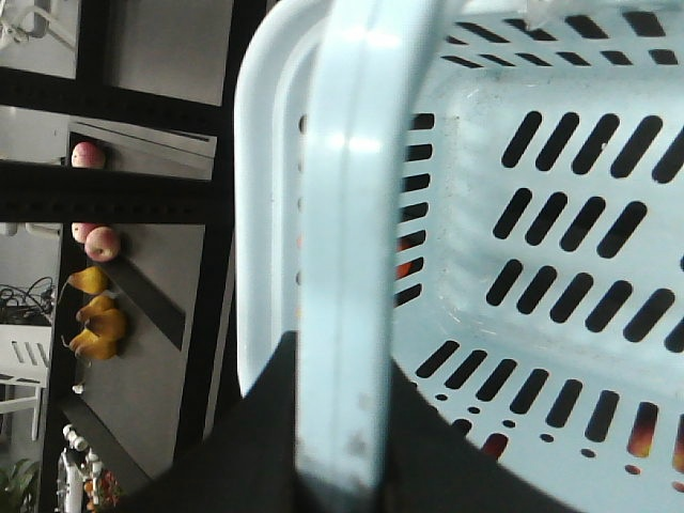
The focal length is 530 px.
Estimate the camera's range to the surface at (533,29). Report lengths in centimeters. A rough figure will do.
That's 19 cm.
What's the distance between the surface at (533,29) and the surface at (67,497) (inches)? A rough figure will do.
That's roughly 64 in.
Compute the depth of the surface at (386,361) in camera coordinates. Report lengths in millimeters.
74 mm, roughly.
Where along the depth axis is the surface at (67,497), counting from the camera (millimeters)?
It's roughly 1412 mm from the lens.
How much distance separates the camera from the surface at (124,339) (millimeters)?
Estimated at 1302 mm.
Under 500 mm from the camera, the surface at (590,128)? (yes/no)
yes
